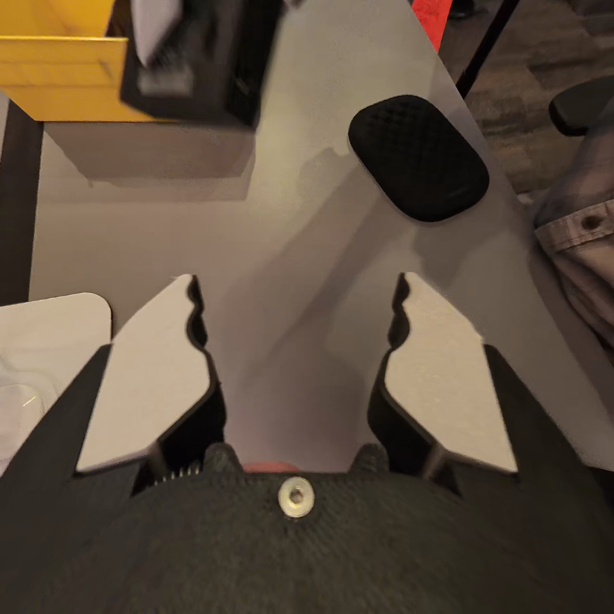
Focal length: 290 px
From where this photo was taken, how far away is the switch seen at (195, 62)?
(A) 325 millimeters (B) 195 millimeters (C) 117 millimeters (D) 542 millimeters
C

So how far away from us is the spot at (270, 377) in this picture?
(A) 510 millimeters (B) 286 millimeters
B

Say the depth of the grey table seen at (177, 241).
(A) 321 millimeters (B) 158 millimeters
A

What distance is the spot at (63, 26) from the camera at?
(A) 400 millimeters (B) 207 millimeters (C) 772 millimeters (D) 1491 millimeters
A

Tell which is farther away: the spot at (420, 471) or the yellow bin seen at (46, 24).
(A) the yellow bin seen at (46, 24) (B) the spot at (420, 471)
A

Is the spot at (53, 230) at less than 610 millimeters from the camera?
(A) Yes (B) No
A

